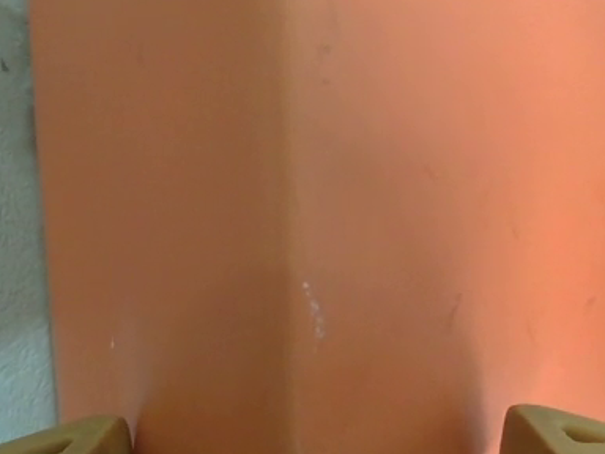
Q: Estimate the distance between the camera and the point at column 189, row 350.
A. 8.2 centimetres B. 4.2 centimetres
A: A
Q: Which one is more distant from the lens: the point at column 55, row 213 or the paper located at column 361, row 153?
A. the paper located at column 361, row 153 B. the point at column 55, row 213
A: B
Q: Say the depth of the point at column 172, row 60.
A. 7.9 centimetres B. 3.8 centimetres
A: A
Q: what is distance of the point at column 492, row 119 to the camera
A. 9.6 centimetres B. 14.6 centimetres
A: A
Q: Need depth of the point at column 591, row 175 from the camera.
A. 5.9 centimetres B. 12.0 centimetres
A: B
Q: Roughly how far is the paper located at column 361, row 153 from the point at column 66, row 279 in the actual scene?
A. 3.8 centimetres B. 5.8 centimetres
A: B
